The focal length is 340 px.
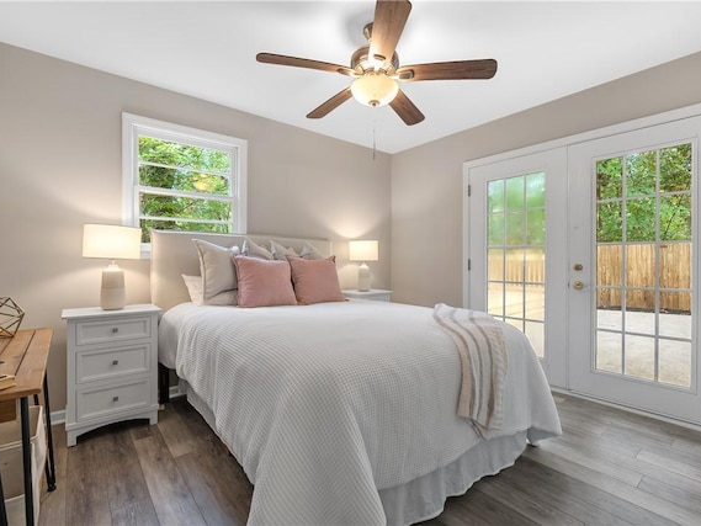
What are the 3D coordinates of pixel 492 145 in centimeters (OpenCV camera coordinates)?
(143, -118, 341)

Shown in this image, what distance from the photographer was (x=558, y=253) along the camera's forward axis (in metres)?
2.93

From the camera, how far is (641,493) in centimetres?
157

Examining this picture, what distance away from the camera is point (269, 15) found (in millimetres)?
1994

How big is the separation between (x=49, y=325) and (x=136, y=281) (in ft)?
1.91

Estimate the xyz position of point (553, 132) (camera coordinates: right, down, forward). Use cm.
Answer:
(179, -115, 296)

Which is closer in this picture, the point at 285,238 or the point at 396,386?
the point at 396,386

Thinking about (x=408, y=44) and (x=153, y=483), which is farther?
(x=408, y=44)

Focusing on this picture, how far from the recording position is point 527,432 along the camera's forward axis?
1.92 meters

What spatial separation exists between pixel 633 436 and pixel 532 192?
2011 mm

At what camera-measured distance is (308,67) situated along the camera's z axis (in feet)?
6.37

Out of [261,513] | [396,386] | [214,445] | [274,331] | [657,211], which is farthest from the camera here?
[657,211]

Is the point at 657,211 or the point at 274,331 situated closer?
the point at 274,331

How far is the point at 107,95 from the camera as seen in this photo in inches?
102

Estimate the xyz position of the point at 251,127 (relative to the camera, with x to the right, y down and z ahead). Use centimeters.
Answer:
(-96, -132, 332)

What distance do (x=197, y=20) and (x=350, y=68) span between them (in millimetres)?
984

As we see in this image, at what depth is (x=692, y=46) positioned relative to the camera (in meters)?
2.19

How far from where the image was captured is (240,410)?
4.46ft

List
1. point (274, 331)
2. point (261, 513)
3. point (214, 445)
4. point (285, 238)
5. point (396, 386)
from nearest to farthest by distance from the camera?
point (261, 513), point (396, 386), point (274, 331), point (214, 445), point (285, 238)

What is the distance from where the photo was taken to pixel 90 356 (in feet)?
6.88

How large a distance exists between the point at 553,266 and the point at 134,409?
3.40 m

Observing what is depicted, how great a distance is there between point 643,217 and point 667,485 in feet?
5.83

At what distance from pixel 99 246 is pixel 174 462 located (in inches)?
55.5
